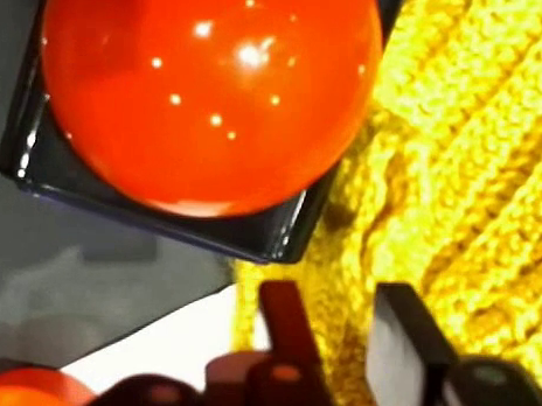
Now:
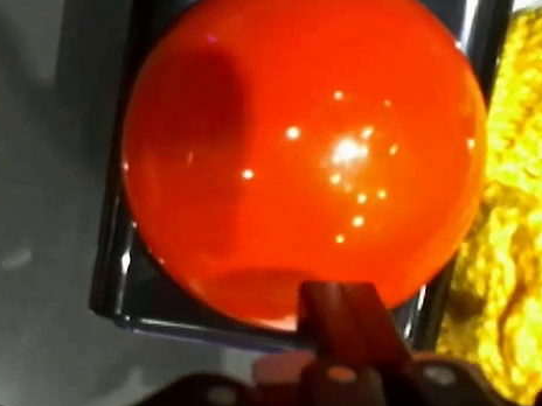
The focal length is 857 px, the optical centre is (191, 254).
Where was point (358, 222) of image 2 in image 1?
[249, 123]
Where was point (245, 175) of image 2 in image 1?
[154, 64]
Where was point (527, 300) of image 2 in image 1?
[391, 219]
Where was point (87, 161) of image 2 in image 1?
[15, 30]
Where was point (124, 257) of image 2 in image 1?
[33, 125]
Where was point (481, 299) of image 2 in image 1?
[353, 213]
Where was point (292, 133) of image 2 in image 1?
[201, 31]
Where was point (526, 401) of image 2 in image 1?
[372, 307]
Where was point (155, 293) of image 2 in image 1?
[58, 163]
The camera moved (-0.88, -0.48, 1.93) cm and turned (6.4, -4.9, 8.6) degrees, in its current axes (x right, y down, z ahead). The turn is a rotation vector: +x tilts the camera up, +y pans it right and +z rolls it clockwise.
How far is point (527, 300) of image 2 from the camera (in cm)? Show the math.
Match in image 1: (391, 219)
Lens distortion: small
Corrected for the turn = (391, 219) rotated by (-6.4, 4.9, -8.6) degrees = (469, 279)
Parallax in x = 469 - 527 = -58 px
Pixels from centre = 469 - 191 = 278 px
Depth = (focal length · move right - pixels from centre · move ahead) / parallax = (857 · (-0.88) - 278 · 1.93) / (-58) = (-754.16 - 536.54) / (-58) = -1290.7 / (-58) = 22.3 cm
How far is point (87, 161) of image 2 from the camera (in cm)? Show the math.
Match in image 1: (15, 30)
Lens distortion: small
Corrected for the turn = (15, 30) rotated by (-6.4, 4.9, -8.6) degrees = (70, 154)
Parallax in x = 70 - 87 = -17 px
Pixels from centre = 70 - 191 = -121 px
Depth = (focal length · move right - pixels from centre · move ahead) / parallax = (857 · (-0.88) - (-121) · 1.93) / (-17) = (-754.16 - (-233.53)) / (-17) = -520.63 / (-17) = 30.6 cm
